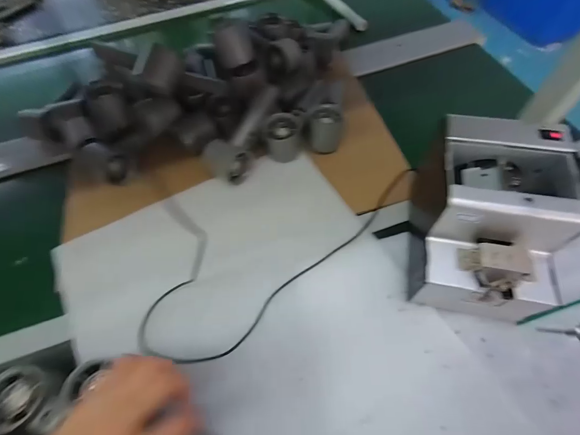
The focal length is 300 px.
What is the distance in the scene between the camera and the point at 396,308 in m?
0.368

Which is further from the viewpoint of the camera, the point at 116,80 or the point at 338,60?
the point at 338,60

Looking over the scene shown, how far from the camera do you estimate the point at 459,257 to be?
1.066 feet

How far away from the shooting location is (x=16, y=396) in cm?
31.5

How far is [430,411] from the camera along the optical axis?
0.317 meters

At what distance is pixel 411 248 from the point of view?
39.8 cm

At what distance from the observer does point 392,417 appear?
326 mm

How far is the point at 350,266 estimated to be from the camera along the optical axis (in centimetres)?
39.5

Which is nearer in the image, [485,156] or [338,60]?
[485,156]

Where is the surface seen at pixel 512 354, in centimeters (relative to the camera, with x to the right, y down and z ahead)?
(24.9, 15.4, 33.4)

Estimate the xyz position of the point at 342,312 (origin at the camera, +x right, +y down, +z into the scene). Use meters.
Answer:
(0.066, 0.120, 0.381)

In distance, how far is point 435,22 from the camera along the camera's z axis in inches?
27.87

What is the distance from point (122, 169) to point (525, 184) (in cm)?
55.8

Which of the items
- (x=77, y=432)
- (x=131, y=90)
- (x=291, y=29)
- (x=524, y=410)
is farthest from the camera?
(x=291, y=29)

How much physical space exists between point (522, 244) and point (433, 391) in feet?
0.596

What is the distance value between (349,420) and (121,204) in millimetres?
459

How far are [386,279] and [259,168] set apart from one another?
25.3 cm

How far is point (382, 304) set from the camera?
37.2cm

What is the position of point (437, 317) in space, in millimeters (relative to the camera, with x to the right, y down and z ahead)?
(176, 119, 357)

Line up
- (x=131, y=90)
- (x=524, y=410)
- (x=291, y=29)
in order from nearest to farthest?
(x=524, y=410) → (x=131, y=90) → (x=291, y=29)

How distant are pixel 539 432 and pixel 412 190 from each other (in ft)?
0.992

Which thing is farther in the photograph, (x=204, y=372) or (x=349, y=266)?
(x=349, y=266)

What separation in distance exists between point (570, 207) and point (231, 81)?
1.510ft
